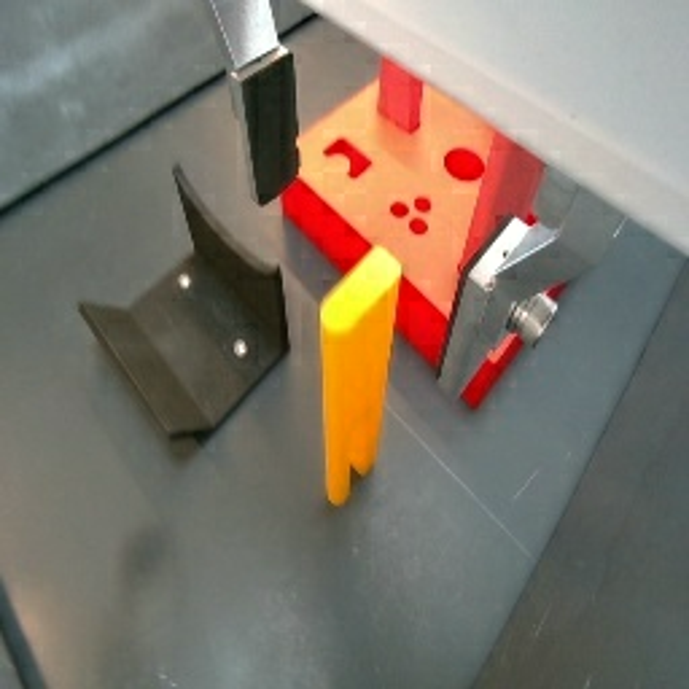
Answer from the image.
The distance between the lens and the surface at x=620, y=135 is 6.4 cm.
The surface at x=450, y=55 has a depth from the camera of 7.8 cm.
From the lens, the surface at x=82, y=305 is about 31.2 cm away.
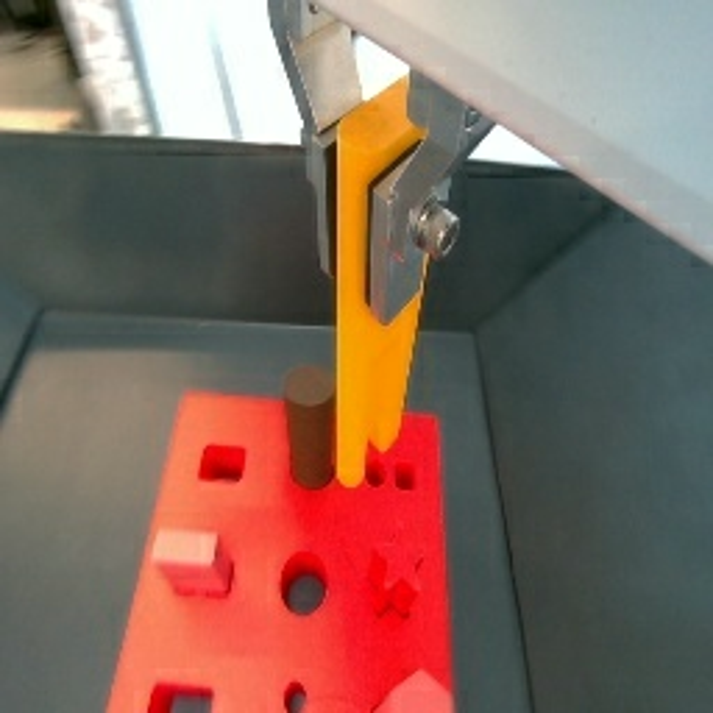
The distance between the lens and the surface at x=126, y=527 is 38.0 cm.
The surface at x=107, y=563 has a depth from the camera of 36.6 cm.
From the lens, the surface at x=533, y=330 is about 43.8 cm away.
